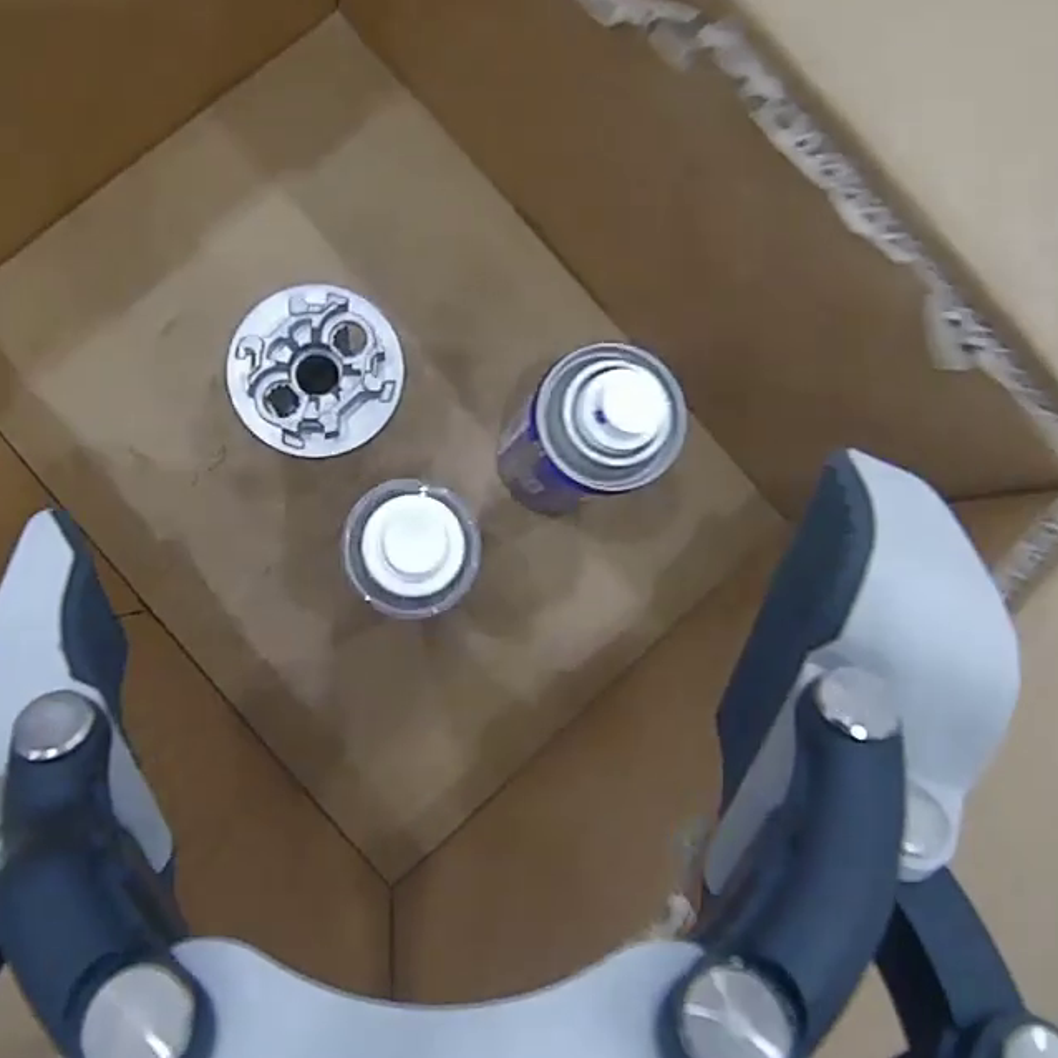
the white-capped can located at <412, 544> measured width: 3.9 centimeters
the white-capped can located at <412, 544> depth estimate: 22.6 centimeters
